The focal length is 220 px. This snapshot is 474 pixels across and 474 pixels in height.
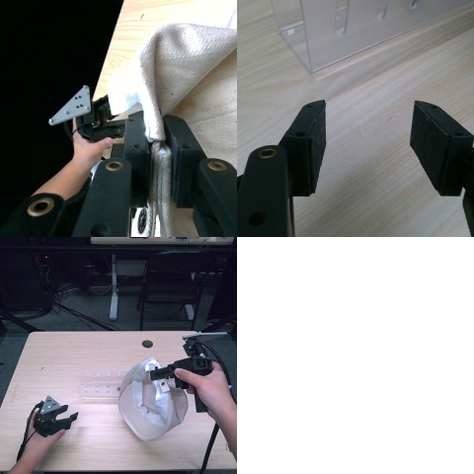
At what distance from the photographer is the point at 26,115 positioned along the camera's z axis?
45.00 inches

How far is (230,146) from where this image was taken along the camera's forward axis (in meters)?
0.15

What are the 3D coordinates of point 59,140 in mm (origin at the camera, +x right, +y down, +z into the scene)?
(-341, 130, 1285)

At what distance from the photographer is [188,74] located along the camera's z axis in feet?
0.38

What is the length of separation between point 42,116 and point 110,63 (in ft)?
2.34

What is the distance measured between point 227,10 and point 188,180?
0.39 m

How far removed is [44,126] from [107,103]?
873 mm

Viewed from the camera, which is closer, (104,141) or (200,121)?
(200,121)

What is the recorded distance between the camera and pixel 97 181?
0.07 m

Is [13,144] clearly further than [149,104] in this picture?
Yes

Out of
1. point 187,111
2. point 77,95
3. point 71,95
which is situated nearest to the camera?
point 187,111

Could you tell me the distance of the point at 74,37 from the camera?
1209 millimetres

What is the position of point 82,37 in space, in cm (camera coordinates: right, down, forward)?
(-20.3, -45.9, 123.8)

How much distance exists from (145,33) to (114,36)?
12.8cm

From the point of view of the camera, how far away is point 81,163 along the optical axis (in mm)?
434

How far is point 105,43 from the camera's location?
1.34 metres

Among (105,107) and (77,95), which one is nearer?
(77,95)

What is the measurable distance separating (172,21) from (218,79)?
14.15 inches

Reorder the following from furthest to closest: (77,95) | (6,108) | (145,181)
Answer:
(6,108) → (77,95) → (145,181)

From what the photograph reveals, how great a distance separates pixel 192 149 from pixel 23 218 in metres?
0.06

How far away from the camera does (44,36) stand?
111.4cm

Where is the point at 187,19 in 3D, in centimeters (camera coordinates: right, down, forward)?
(14.2, -20.6, 43.4)

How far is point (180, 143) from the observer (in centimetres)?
8.1
